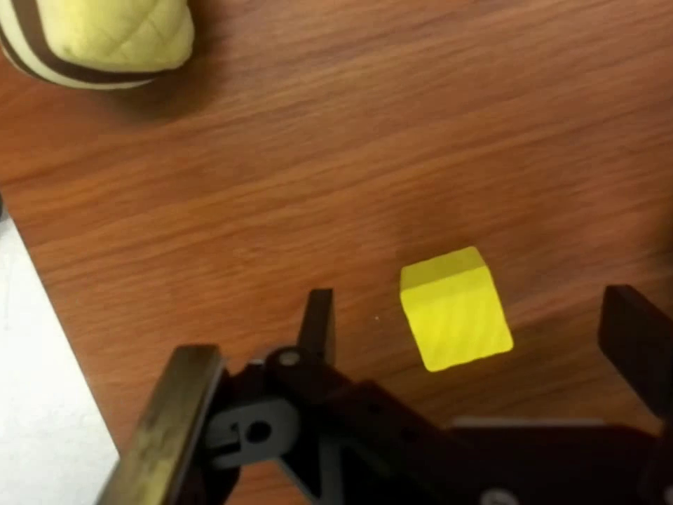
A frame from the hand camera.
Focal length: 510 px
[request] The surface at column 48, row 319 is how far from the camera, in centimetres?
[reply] 109.7cm, roughly.
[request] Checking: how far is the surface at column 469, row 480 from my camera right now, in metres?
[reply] Maybe 0.071m.
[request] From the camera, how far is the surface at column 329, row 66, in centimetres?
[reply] Estimated at 18.4cm.
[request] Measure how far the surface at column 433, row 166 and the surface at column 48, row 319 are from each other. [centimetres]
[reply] Just about 111.1cm.
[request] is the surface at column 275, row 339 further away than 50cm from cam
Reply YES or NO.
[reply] NO
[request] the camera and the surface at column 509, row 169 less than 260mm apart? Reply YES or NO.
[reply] YES
